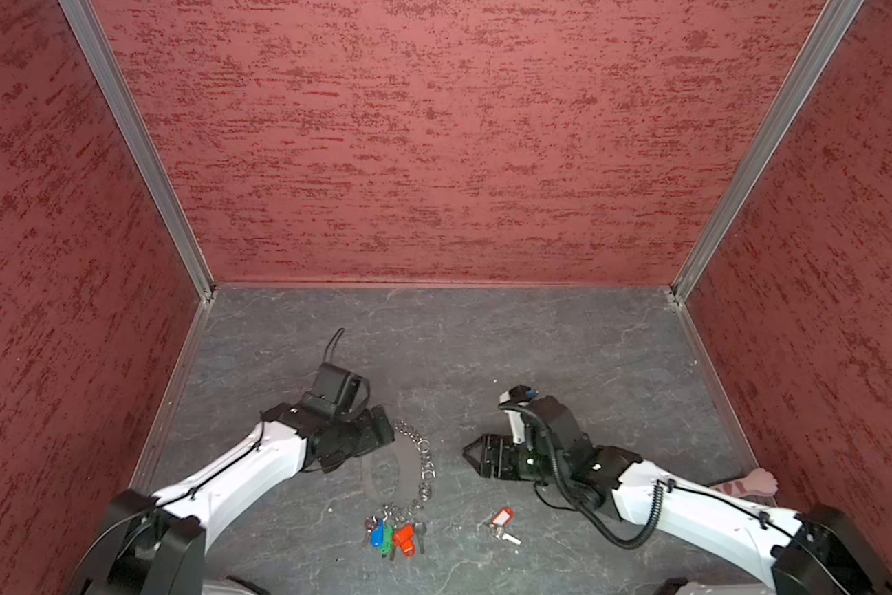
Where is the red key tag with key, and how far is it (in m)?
(504, 517), 0.873 m
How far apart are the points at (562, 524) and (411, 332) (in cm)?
51.5
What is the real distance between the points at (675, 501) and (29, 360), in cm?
85.8
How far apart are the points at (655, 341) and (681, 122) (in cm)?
46.5
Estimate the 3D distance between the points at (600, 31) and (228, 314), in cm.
94.9
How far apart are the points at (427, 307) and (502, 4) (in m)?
0.63
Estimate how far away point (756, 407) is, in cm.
101.1
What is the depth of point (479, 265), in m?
1.23
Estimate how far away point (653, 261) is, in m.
1.21
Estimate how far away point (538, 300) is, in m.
1.22
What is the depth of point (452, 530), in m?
0.86
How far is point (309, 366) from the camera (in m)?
1.08
